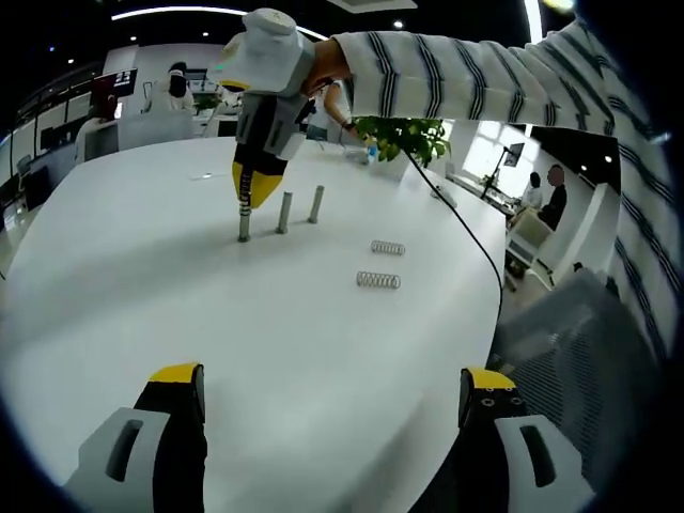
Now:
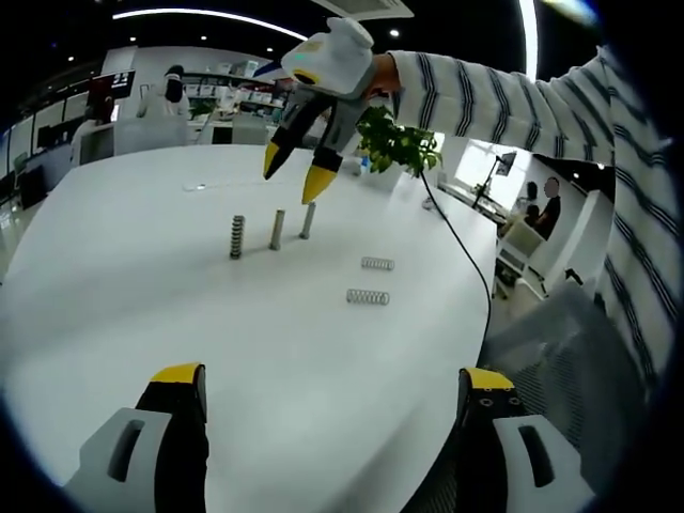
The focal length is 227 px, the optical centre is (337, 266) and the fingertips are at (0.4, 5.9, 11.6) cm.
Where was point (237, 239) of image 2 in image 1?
[244, 223]
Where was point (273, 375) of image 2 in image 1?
[278, 362]
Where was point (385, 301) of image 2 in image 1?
[397, 285]
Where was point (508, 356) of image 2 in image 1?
[519, 346]
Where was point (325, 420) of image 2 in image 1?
[331, 410]
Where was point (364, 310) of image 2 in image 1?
[375, 294]
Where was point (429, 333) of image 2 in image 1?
[441, 319]
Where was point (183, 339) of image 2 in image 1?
[185, 326]
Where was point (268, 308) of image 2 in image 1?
[275, 291]
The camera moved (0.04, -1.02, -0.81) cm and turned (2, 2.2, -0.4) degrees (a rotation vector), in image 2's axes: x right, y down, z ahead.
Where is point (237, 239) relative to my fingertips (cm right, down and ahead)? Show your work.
Same point in image 1: (244, 223)
Lens distortion: small
Without the rotation = (244, 223) rotated by (-2, -2.2, 0.4) degrees = (235, 230)
Disparity in y = 230 - 239 = -9 px, too small to triangulate
Depth by eye: about 24.9 cm
Right of the camera: about -11.8 cm
Down from the camera: about -3.2 cm
From the fingertips = (right, down, depth) - fingertips = (-11.8, -3.2, 24.9) - (0.4, 5.9, 11.6) = (-12.2, -9.1, 13.3) cm
Between the fingers? no
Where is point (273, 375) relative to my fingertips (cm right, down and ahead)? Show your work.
Same point in image 1: (278, 362)
Lens distortion: too large to triangulate
Depth by eye: about 16.2 cm
Right of the camera: about -5.2 cm
Down from the camera: about 8.8 cm
From the fingertips = (right, down, depth) - fingertips = (-5.2, 8.8, 16.2) - (0.4, 5.9, 11.6) = (-5.6, 2.9, 4.6) cm
Between the fingers? no
